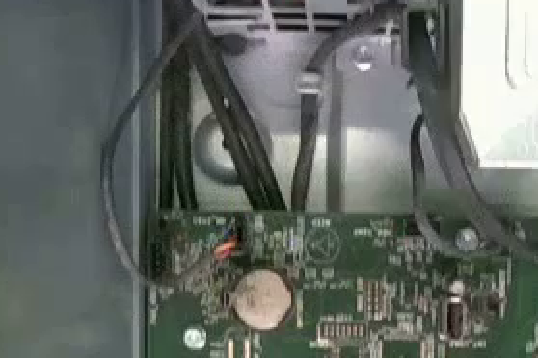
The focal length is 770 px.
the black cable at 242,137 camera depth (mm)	282
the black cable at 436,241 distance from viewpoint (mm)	276
